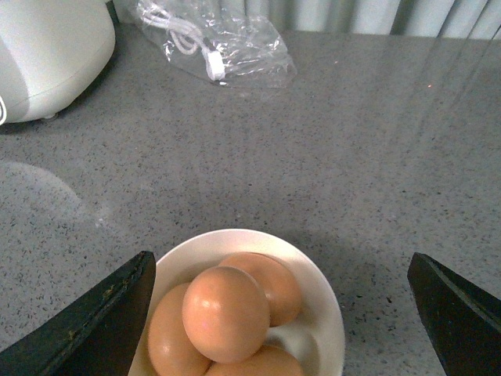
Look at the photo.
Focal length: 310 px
Tell me the coordinates of the egg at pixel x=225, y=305 in the camera's frame of reference, where the axes are x right, y up, z forward, in m.
(-0.012, -0.051, 0.140)

